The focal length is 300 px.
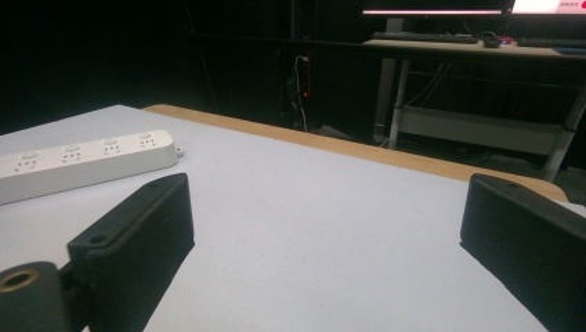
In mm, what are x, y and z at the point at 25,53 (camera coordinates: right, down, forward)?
(-718, -303, 804)

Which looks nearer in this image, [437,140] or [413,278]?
[413,278]

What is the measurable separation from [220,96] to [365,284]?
168.8 centimetres

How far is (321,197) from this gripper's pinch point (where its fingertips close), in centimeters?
23.4

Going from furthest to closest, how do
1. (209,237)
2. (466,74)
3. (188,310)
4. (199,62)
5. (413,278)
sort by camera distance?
1. (466,74)
2. (199,62)
3. (209,237)
4. (413,278)
5. (188,310)

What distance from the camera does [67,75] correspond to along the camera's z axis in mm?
907

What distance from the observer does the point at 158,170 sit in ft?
1.29

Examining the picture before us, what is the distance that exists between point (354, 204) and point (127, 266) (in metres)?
0.29

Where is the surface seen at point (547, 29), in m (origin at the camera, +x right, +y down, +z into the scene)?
(1.229, -0.654, 1.437)

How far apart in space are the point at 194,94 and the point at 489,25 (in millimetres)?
1514

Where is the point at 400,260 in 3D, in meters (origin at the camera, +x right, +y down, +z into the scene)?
(0.092, 0.081, 0.256)

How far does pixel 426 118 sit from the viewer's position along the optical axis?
5.589ft

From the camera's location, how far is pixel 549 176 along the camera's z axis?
142.6cm

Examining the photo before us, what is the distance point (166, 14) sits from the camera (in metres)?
1.31

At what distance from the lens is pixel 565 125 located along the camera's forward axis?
1.34 m

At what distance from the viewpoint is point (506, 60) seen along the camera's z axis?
90.8 cm

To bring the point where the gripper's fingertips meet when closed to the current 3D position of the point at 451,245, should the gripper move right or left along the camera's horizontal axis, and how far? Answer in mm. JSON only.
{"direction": "right", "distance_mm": 136}

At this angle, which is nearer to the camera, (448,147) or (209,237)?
(209,237)

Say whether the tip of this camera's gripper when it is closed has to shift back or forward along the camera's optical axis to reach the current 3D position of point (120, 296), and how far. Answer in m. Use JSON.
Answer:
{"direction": "back", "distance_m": 0.052}

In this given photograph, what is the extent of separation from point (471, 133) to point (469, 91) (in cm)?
34.6

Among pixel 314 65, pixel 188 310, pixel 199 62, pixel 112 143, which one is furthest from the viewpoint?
pixel 314 65

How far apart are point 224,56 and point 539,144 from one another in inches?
66.93

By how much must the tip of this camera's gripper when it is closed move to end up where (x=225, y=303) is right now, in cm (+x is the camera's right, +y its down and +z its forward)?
(-5.7, 9.2, 10.3)

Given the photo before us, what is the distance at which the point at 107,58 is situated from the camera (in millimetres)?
1039

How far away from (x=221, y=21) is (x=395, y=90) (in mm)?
1037

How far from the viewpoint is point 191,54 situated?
4.966 ft

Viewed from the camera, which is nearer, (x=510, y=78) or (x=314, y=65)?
(x=510, y=78)
